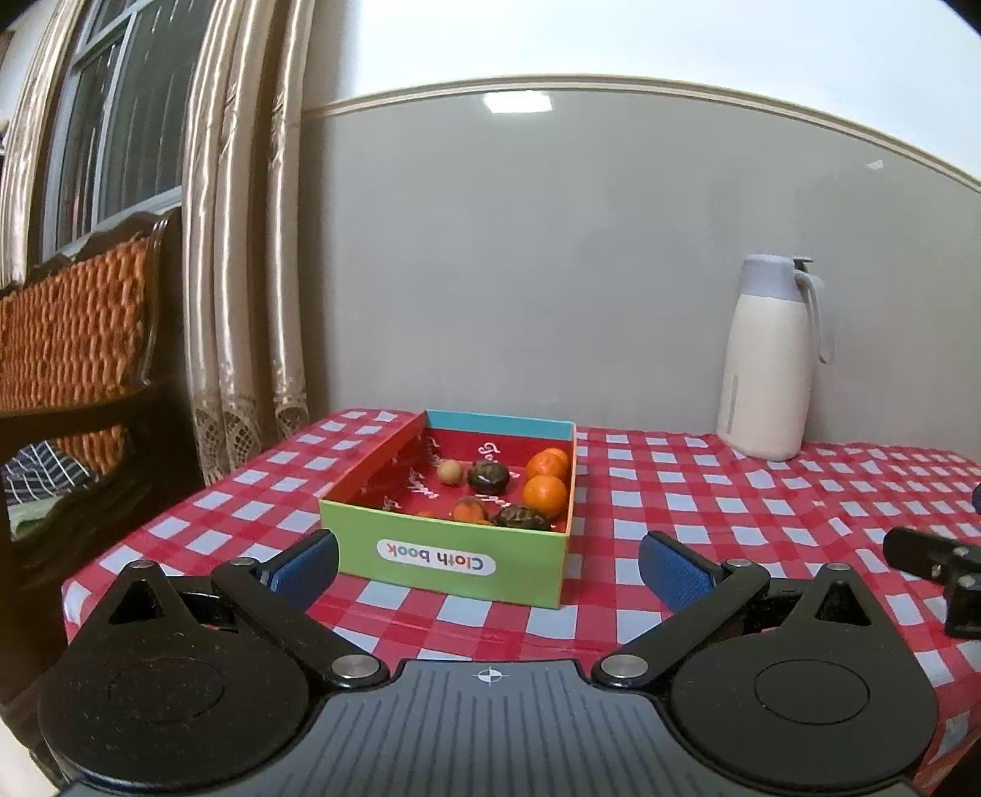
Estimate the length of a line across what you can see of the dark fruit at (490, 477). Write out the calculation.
Physical size ≈ 3.9 cm
Edge pixels: (467, 476), (508, 479)
Size in pixels = √((508 − 467)² + (479 − 476)²) = 41 px
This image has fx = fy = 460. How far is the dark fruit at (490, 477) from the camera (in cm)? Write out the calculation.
Depth = focal length × physical size ÷ size in pixels = 460 × 3.9 ÷ 41 = 43.8 cm
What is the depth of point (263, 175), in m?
0.61
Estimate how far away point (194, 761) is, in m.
0.03
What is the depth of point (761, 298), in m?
0.49
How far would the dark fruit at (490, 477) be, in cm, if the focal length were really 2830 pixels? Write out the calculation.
Depth = focal length × physical size ÷ size in pixels = 2830 × 3.9 ÷ 41 = 269.2 cm
